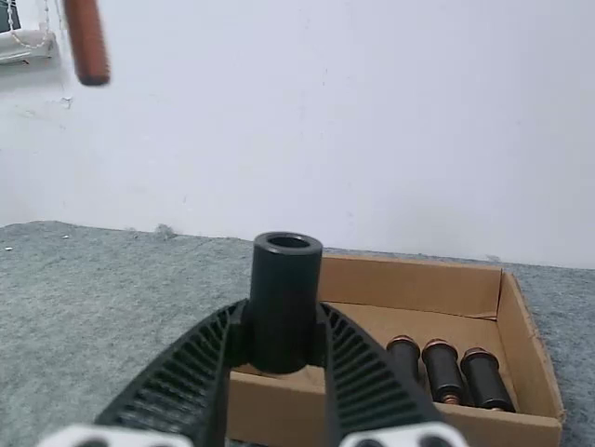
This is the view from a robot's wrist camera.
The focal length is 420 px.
<question>open gripper how much for the black sleeve?</question>
<answer>0.7 inches</answer>
<question>Next: overall length of the black sleeve.</question>
<answer>1.5 inches</answer>
<question>The black sleeve is how far from the camera?</question>
<answer>4.4 inches</answer>
